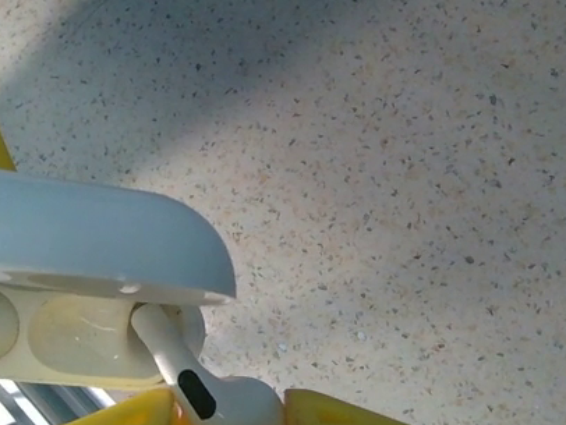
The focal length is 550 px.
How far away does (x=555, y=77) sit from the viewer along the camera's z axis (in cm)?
25.4

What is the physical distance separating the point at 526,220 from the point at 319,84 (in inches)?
4.65

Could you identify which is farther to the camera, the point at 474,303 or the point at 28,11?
the point at 28,11

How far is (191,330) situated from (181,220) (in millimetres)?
41

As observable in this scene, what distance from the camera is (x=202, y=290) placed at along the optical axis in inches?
2.75

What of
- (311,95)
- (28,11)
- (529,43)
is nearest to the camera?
(529,43)

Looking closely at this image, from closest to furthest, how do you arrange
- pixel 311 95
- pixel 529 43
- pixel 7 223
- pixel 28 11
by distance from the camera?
1. pixel 7 223
2. pixel 529 43
3. pixel 311 95
4. pixel 28 11

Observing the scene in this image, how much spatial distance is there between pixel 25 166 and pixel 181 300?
1.042ft

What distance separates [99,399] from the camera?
322 millimetres

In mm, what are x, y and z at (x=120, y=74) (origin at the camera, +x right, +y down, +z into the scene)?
(-100, -85, 328)

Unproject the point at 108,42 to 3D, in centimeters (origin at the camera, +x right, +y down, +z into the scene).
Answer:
(-11.0, -10.7, 33.2)

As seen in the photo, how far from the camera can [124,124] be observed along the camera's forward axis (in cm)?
32.5

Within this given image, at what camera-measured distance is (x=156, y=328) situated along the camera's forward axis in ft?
0.29

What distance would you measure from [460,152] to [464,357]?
0.311ft

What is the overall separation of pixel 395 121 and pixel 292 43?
0.07m

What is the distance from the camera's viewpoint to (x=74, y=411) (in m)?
0.33

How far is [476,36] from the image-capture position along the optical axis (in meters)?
0.27

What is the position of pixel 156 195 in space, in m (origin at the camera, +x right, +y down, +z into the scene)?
(-0.017, -0.002, 0.073)

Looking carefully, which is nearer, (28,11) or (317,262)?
(317,262)

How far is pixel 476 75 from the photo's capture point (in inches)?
10.42

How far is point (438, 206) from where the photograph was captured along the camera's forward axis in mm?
267

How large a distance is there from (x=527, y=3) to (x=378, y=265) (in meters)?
0.14

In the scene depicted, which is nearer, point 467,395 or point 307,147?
point 467,395
